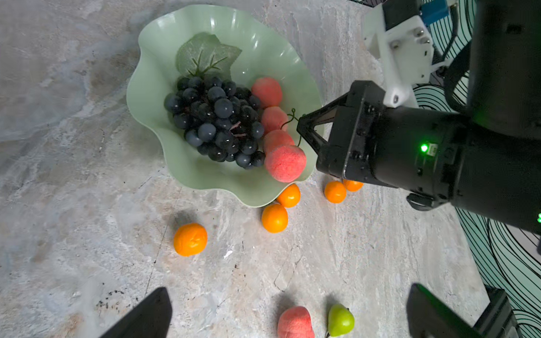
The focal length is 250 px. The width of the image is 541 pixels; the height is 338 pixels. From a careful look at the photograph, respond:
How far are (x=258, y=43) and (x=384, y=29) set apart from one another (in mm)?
188

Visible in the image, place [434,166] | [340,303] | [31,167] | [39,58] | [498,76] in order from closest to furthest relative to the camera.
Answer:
[498,76] < [434,166] < [31,167] < [39,58] < [340,303]

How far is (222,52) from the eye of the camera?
12.08 inches

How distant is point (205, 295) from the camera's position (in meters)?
0.28

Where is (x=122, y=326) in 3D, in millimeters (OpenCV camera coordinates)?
(-42, 42, 78)

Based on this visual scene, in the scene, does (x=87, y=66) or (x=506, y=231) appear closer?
(x=87, y=66)

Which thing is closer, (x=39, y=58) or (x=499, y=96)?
(x=499, y=96)

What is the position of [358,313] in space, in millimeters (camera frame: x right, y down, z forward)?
(127, 192, 356)

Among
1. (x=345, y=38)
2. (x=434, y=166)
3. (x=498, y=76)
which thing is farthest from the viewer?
(x=345, y=38)

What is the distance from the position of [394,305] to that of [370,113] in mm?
351

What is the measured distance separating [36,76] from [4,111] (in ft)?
0.13

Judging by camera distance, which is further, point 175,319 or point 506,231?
point 506,231

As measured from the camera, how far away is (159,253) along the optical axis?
26.6cm

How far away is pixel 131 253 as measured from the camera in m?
0.26

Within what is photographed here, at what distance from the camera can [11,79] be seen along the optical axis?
246mm

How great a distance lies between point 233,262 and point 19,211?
0.19 m

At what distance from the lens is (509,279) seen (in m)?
0.54

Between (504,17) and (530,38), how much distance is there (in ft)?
0.04

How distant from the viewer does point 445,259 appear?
0.48 m

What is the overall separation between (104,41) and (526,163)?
1.258 ft

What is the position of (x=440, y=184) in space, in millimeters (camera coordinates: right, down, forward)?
(104, 9, 143)

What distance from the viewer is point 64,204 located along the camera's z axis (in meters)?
0.24

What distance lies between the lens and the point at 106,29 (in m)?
0.29
